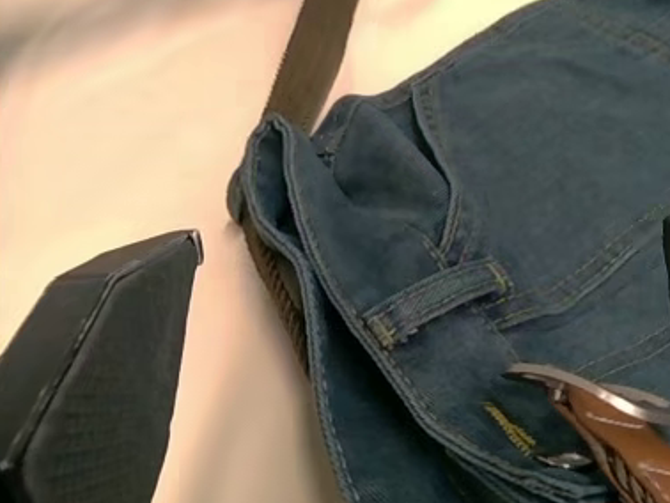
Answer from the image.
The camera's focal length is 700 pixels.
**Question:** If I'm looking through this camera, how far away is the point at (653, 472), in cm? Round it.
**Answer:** Around 15 cm

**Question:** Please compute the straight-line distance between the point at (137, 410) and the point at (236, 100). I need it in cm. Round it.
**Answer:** Around 30 cm

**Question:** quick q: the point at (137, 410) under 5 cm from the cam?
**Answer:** No

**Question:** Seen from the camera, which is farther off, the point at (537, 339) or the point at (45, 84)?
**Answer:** The point at (45, 84)

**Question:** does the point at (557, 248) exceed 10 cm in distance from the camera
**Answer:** Yes

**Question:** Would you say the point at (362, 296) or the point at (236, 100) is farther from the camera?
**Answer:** The point at (236, 100)

